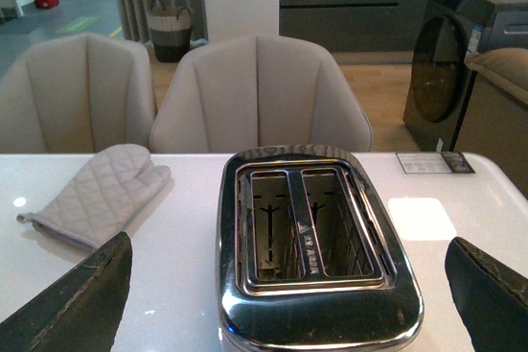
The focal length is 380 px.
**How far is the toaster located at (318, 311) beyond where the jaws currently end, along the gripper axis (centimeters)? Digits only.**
9.9

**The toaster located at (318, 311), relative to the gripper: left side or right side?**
right

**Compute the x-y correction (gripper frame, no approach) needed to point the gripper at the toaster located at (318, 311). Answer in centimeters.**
right 3.4, then down 14.9

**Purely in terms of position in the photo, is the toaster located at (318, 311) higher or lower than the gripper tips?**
lower

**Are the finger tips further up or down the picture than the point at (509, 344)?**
up

